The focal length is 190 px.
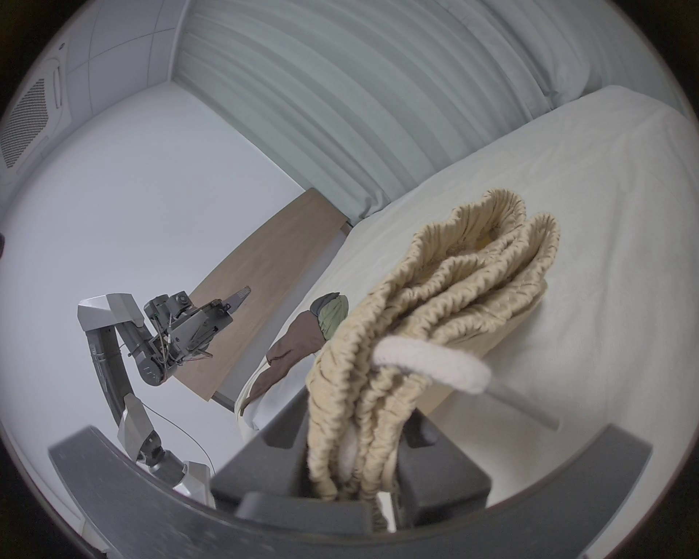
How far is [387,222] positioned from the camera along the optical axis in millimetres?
931

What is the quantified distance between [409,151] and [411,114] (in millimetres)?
214

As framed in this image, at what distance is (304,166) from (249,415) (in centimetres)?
147.3

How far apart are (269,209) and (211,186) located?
1.418 feet

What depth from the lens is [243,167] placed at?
3.807 feet

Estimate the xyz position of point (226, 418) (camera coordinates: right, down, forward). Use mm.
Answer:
(-607, 683, 702)

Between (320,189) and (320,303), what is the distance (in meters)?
1.036

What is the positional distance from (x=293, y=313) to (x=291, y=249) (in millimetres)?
427

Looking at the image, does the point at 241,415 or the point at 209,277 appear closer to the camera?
the point at 241,415

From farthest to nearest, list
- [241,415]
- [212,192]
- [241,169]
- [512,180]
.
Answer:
[241,169] > [212,192] > [241,415] > [512,180]

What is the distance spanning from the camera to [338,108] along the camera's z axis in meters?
0.885

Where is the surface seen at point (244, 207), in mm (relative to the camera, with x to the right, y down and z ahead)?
(-692, -479, 1106)

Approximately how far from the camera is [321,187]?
1.326m

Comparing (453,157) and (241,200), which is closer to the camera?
(453,157)

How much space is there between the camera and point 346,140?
1027 mm

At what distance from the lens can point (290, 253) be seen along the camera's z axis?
1.149 m

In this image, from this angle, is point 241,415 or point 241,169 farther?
point 241,169

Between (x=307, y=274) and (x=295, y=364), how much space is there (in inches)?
29.82

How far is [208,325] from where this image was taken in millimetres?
253

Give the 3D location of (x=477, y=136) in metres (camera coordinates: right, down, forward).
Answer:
(0.651, -0.728, 0.693)

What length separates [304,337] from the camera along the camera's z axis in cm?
55.1

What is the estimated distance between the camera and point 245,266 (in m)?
0.977

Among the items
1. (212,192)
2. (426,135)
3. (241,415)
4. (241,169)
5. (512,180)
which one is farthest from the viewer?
(241,169)
